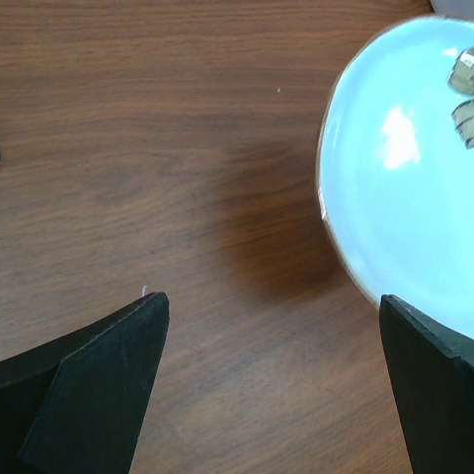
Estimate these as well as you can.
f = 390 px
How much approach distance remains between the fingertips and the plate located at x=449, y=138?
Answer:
4.9 inches
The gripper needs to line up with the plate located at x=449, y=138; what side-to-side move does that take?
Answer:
4.2 inches to the right
